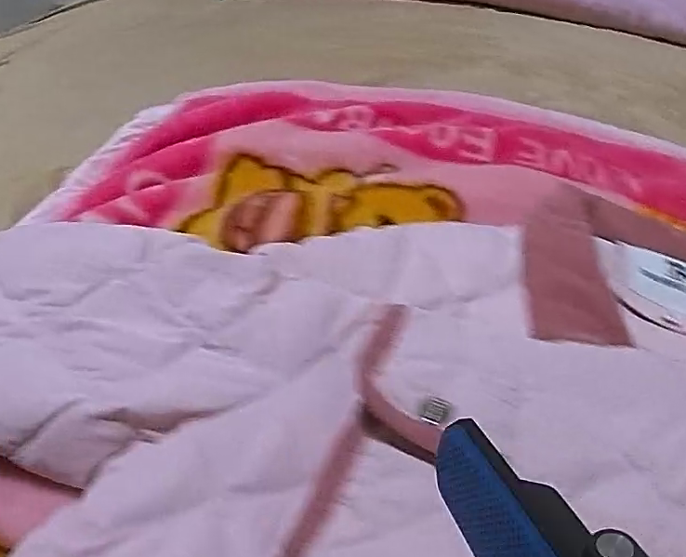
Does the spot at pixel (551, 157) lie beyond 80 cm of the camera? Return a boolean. false
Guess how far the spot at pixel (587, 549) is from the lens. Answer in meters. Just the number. 0.074
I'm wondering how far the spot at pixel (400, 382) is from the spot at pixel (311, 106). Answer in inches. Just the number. 15.5
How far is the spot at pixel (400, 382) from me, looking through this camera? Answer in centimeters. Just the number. 25.7
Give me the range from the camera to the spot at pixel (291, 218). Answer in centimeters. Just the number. 43.8
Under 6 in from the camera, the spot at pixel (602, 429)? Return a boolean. false
